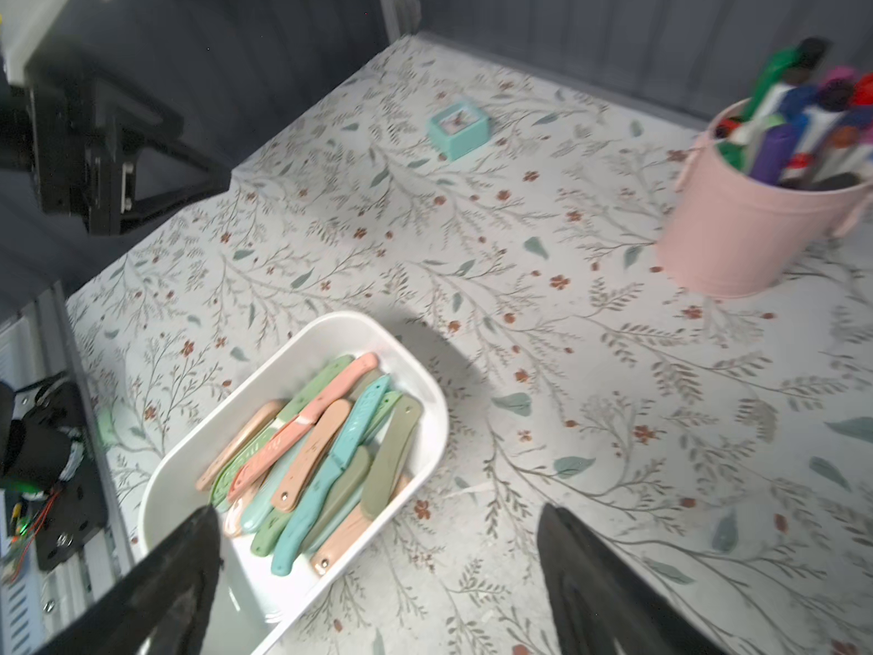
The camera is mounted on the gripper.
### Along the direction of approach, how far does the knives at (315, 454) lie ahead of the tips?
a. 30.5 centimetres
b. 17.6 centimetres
b

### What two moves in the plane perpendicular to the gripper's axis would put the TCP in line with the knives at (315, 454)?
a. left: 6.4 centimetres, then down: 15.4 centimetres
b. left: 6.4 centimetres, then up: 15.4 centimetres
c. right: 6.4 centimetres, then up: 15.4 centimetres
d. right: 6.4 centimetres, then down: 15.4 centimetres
a

